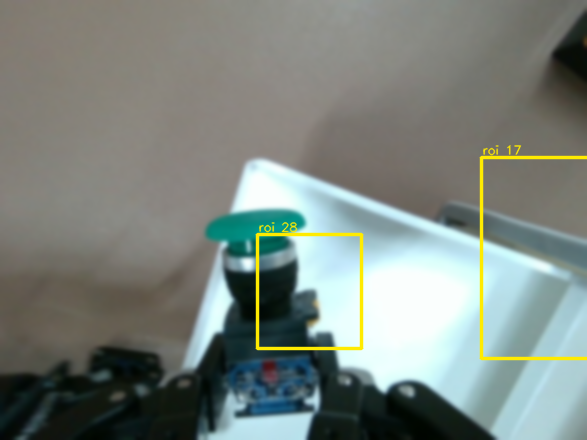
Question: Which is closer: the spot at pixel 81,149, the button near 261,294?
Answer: The button near 261,294

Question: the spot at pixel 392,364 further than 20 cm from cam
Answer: Yes

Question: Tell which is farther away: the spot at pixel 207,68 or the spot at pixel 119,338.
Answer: The spot at pixel 119,338

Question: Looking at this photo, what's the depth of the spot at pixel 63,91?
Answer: 28.6 cm

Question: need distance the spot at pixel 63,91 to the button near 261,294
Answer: 26.7 cm

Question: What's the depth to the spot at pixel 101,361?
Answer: 31.8 cm

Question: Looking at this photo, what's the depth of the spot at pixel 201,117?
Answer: 28.9 cm

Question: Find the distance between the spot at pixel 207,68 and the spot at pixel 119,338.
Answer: 25.6 cm

